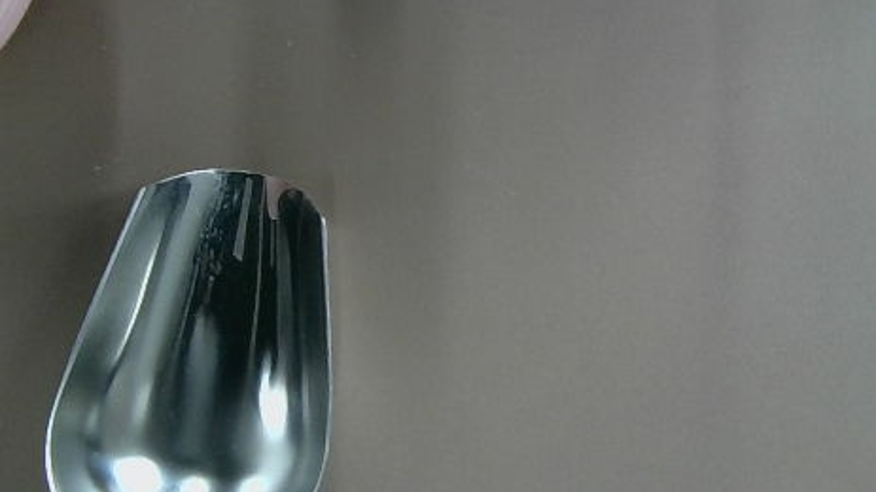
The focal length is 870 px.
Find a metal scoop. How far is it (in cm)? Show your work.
Position in the image: (186, 434)
Edges: (63, 383), (323, 466)
Size in the image = sqrt((323 - 63)^2 + (466 - 383)^2) = 273 px
Actual size ≈ 9.7 cm
Depth = focal length * actual size / size in the image = 870 * 9.7 / 273 = 30.9 cm
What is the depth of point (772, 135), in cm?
35.4
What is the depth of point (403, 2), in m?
0.347
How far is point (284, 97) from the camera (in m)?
0.346
